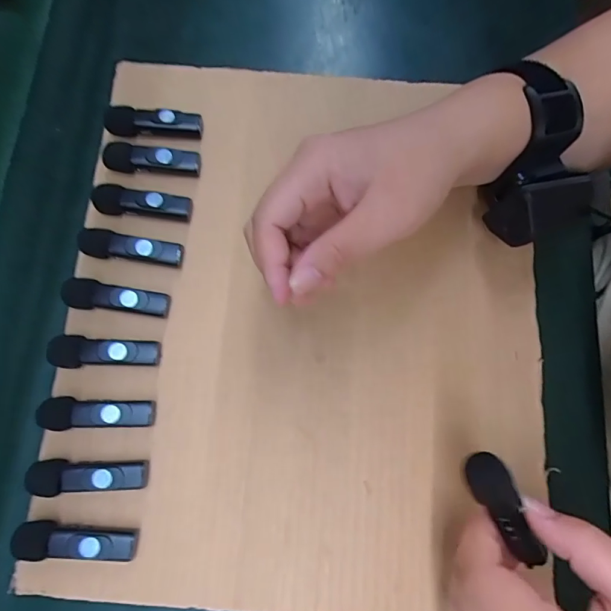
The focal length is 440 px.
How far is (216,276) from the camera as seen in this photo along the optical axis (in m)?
0.29

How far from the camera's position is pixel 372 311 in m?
0.28

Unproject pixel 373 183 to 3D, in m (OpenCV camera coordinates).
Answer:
(0.032, -0.057, 0.206)

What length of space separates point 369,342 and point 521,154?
140 mm

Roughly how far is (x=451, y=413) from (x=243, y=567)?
150mm

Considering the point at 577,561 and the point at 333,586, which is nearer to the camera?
the point at 577,561

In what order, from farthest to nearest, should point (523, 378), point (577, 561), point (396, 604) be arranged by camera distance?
point (523, 378) > point (396, 604) > point (577, 561)

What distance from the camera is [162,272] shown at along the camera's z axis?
28.3 cm

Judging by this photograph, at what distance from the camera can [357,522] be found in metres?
0.26

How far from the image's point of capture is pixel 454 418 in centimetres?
26.7

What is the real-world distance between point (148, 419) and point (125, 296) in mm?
75

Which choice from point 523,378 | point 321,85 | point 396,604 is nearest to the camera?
point 396,604

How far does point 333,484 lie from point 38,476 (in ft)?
0.55

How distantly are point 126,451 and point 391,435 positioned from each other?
0.521 feet

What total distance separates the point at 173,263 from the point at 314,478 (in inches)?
6.27

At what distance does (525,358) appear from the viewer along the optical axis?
27.4 cm

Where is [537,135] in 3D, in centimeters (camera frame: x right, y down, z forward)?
(12.7, -9.3, 24.1)

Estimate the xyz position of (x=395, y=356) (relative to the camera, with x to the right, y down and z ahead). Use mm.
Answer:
(57, 32, 276)

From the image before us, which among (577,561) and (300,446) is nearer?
(577,561)

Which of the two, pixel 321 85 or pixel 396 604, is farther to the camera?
pixel 321 85

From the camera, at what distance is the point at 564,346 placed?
0.28 meters

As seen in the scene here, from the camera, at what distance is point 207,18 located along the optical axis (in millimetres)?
347

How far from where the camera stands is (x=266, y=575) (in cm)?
24.7
